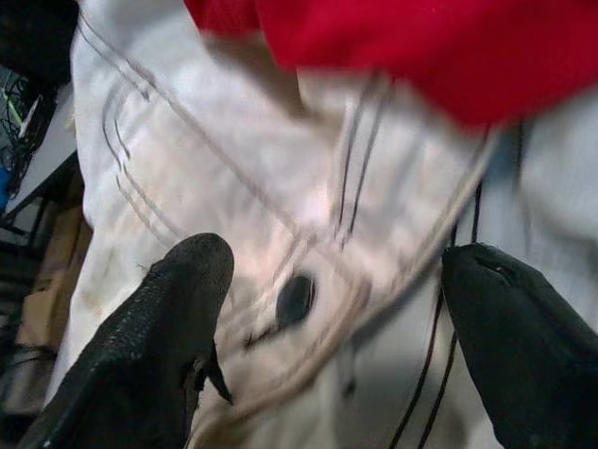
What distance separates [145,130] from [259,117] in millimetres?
63

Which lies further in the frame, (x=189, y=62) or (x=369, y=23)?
(x=189, y=62)

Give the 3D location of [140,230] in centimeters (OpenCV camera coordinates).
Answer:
(-6.6, 0.2, 16.1)

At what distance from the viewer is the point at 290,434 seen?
0.349 feet

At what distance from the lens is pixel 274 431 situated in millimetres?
107

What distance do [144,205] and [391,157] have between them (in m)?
0.108

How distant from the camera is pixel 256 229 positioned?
14.1cm

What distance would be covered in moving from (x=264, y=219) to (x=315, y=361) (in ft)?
0.188

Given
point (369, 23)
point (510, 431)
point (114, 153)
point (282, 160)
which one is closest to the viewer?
point (510, 431)

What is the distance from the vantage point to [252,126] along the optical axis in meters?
0.151

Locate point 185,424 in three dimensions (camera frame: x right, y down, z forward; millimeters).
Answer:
(-21, 37, 72)

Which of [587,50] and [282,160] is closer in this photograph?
[587,50]

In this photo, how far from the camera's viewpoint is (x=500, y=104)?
0.084 m

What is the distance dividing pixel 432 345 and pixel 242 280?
0.207 ft

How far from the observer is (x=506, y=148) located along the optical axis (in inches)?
3.82

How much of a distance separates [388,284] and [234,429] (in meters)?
0.059

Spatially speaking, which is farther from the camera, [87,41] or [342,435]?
[87,41]

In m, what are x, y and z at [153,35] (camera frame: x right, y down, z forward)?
(-0.073, -0.095, 0.194)

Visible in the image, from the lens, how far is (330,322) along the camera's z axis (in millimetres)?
103

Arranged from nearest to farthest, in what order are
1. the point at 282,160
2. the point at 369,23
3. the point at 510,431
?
the point at 510,431 < the point at 369,23 < the point at 282,160

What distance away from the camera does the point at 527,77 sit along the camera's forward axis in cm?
7.9

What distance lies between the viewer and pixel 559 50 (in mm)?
75
